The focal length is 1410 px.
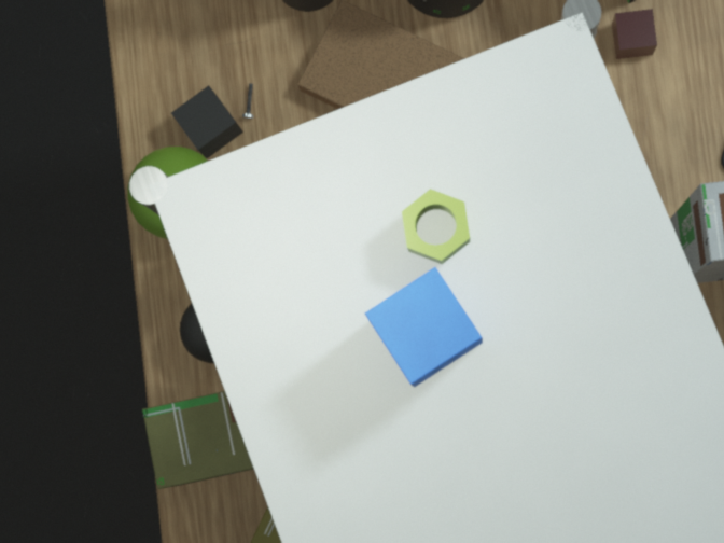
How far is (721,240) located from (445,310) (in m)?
0.51

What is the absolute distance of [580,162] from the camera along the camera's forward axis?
0.58 metres

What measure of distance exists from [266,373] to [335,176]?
0.283 ft

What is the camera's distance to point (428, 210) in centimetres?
58.0

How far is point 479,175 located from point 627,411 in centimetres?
11.3

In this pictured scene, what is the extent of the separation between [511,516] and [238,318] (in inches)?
5.39

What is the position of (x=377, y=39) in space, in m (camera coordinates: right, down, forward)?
(0.013, -0.194, 1.179)

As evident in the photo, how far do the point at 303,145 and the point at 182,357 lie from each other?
2.044 feet

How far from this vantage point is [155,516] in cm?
187.9

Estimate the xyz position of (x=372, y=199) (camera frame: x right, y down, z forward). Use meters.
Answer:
(0.004, -0.030, 0.584)

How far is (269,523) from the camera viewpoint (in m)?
1.13

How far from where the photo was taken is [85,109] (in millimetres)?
1951

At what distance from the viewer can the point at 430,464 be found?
570 mm

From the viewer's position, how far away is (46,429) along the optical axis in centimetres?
190.4

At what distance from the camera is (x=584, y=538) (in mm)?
561

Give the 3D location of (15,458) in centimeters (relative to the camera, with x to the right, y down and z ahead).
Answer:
(-46.4, 25.0, 190.3)

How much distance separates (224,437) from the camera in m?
1.10
